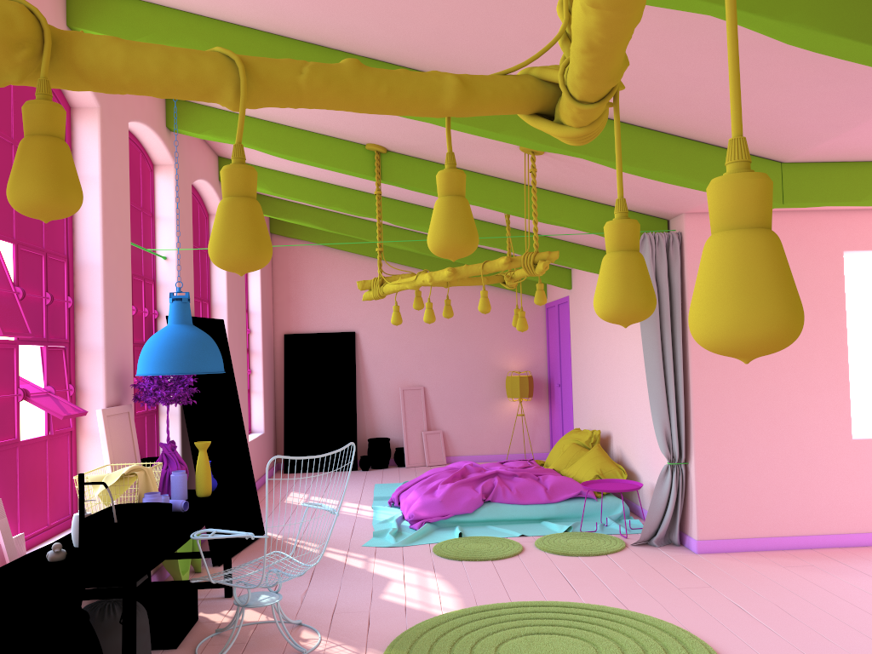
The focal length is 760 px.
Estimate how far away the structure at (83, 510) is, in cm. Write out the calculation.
Edge pixels: (79, 473), (80, 549)
Real size ~ 39.4 cm
Apparent size = sqrt((80 - 79)**2 + (549 - 473)**2) = 76 px
Depth = focal length * real size / apparent size = 760 * 39.4 / 76 = 394.0 cm
